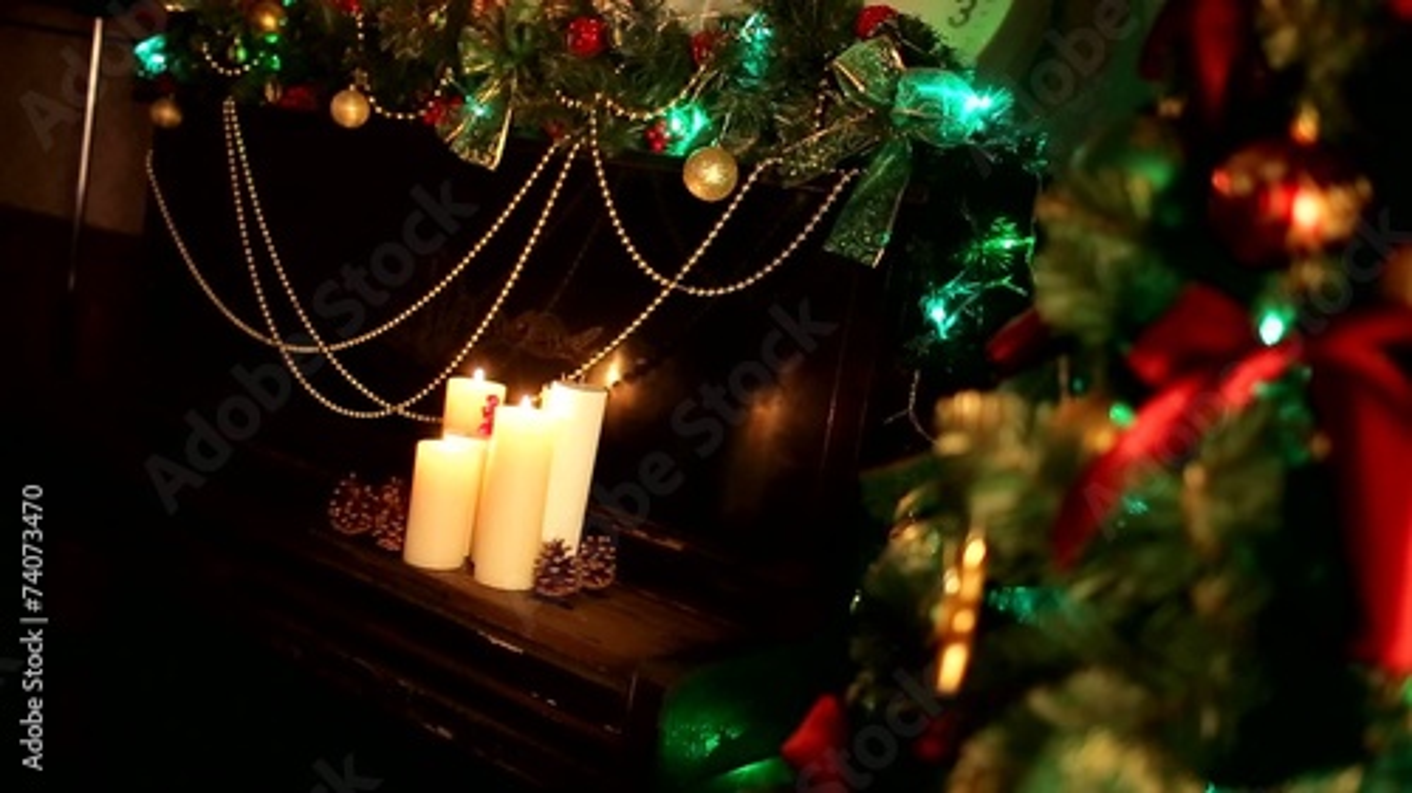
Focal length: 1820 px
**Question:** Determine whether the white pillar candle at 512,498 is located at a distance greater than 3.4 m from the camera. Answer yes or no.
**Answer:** no

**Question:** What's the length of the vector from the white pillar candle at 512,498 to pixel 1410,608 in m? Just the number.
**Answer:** 0.79

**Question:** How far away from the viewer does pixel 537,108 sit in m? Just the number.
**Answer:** 1.67

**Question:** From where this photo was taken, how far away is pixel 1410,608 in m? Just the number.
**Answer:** 1.01

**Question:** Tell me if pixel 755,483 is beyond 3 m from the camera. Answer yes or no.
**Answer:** no

